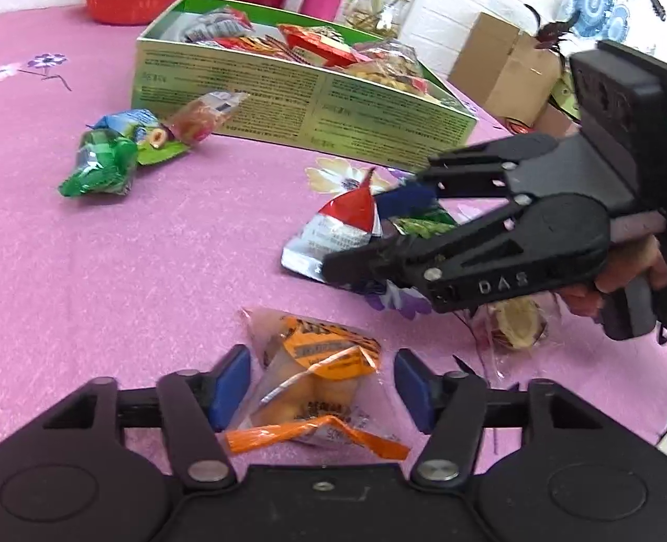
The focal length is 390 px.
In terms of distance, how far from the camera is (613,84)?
4.59 inches

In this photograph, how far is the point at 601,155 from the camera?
6.31 inches

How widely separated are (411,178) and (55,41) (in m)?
0.464

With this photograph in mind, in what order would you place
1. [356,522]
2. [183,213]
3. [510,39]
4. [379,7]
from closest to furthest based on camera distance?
[356,522] < [183,213] < [379,7] < [510,39]

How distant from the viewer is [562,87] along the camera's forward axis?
885 mm

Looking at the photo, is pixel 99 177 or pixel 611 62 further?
pixel 99 177

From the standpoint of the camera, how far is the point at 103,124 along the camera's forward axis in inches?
8.11

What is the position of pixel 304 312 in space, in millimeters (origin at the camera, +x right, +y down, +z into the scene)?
(-14, 21, 195)

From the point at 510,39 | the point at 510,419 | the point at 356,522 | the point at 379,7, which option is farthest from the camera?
the point at 510,39

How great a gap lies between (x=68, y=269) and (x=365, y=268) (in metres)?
0.148

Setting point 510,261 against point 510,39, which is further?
point 510,39

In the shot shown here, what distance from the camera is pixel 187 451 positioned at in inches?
2.40

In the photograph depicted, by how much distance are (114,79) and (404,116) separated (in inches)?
10.63

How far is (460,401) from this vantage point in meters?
0.086

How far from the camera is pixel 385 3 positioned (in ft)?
2.010

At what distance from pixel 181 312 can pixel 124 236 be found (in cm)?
5.7

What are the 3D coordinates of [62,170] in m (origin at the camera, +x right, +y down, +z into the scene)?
(-0.172, -0.063, 0.197)

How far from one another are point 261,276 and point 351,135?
15.6 cm

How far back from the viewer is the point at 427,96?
31.6 centimetres

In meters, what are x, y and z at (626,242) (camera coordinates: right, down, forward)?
(0.143, -0.013, 0.150)

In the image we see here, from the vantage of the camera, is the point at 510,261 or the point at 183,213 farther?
the point at 183,213

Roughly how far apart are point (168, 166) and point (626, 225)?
0.262 metres

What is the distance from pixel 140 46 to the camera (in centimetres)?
20.9
